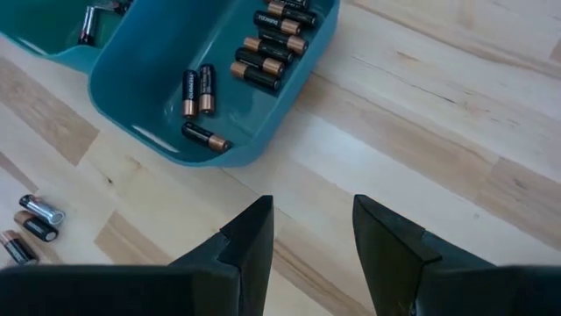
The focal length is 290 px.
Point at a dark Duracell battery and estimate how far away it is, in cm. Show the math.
Location: (246, 73)
Edge pixels: (230, 66), (279, 84)
Size in the image = √((279 - 230)² + (84 - 66)²) = 52 px
Physical size ≈ 5.1 cm
Distance = focal length × physical size / size in the image = 290 × 5.1 / 52 = 28.4 cm
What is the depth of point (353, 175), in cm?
23.8
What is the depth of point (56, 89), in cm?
33.7
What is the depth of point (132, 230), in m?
0.28
